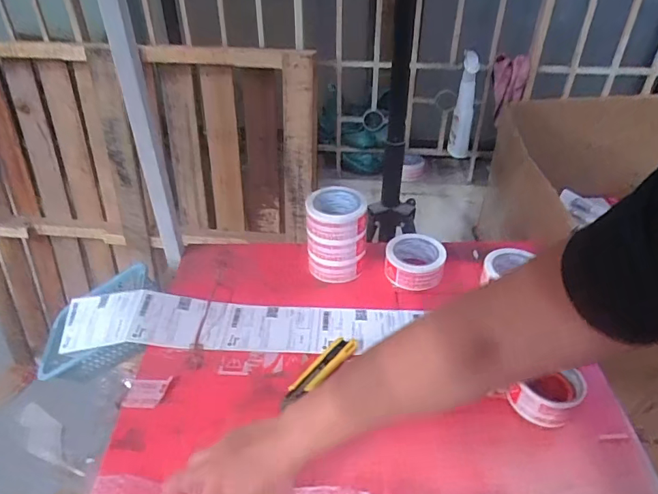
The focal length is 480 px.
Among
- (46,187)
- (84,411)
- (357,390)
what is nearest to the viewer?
(357,390)

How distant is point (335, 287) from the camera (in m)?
0.88

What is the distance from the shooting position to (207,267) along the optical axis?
90.8 cm

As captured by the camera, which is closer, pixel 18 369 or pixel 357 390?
pixel 357 390

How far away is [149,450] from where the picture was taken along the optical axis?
2.022ft

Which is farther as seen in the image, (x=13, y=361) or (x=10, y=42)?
(x=13, y=361)

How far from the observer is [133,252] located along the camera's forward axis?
1.46 m

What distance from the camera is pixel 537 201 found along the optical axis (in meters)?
1.31

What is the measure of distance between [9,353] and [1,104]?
884mm

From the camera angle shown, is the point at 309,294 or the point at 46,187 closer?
the point at 309,294

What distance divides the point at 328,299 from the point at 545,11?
1.00 metres

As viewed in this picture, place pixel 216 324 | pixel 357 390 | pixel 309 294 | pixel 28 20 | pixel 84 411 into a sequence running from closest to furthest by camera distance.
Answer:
pixel 357 390 → pixel 216 324 → pixel 309 294 → pixel 28 20 → pixel 84 411

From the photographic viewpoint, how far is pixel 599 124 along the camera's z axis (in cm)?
129.3

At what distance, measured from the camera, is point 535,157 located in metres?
1.28

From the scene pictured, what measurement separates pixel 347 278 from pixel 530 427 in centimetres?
38.0

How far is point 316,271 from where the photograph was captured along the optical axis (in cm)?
87.8

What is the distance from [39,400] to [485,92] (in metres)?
1.72

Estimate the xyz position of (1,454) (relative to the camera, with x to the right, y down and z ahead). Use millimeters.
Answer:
(-1064, 674, 1547)

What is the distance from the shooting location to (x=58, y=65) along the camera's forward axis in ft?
4.09

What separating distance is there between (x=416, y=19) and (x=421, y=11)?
5.0 centimetres

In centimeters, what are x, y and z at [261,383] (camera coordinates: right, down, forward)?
(-10.0, 20.2, 70.6)

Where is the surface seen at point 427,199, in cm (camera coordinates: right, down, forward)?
(29.6, -14.3, 144.1)

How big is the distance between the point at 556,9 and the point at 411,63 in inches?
15.72
